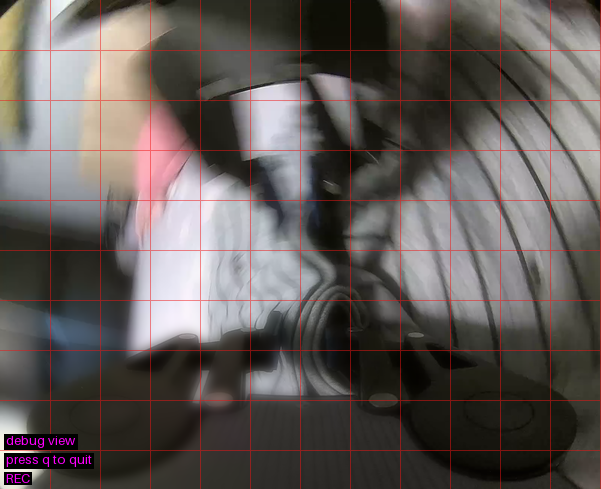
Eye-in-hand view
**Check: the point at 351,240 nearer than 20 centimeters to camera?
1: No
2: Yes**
2

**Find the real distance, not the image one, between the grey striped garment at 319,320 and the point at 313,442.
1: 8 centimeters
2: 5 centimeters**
1

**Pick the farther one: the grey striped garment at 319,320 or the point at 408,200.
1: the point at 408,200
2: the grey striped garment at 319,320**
1

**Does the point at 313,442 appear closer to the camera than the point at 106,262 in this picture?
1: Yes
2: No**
1

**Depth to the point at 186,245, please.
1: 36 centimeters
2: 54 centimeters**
2

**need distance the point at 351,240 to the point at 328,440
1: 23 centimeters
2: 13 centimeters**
2

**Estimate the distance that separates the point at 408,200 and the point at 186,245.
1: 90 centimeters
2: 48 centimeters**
2

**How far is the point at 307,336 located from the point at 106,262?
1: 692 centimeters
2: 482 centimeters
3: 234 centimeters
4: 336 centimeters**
3

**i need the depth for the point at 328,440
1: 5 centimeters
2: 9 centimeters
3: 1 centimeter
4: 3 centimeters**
1

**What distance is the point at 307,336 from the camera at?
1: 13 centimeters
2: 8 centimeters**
1

